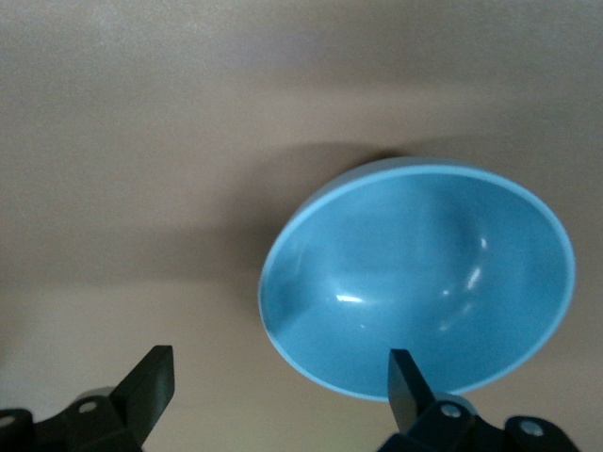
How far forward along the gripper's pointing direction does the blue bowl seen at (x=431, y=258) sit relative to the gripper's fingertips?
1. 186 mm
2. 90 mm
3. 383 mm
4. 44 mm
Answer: 4
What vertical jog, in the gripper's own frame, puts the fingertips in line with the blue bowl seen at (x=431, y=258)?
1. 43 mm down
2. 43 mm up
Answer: 2
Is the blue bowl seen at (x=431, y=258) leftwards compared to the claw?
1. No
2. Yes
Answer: 1
